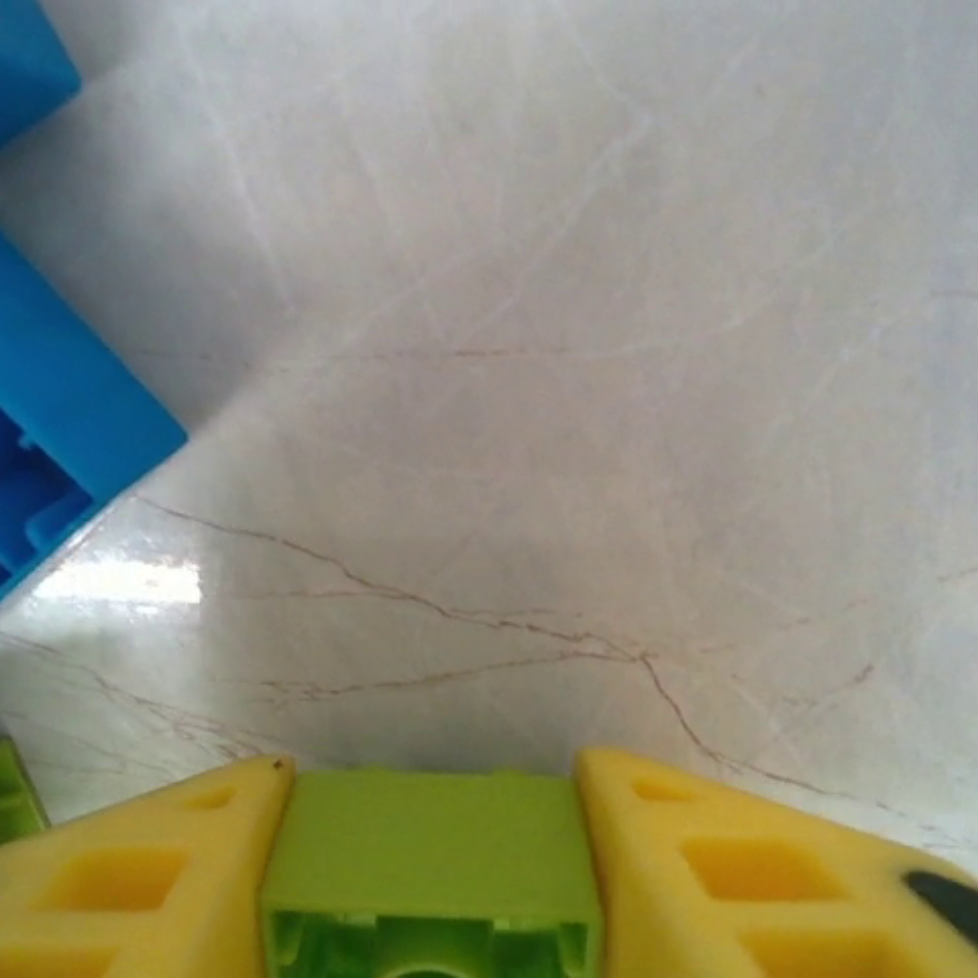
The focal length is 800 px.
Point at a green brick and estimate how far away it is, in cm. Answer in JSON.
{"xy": [424, 852], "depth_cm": 7.8}
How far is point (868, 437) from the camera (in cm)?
7.8
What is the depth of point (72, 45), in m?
0.073
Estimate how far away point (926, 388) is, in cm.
7.6
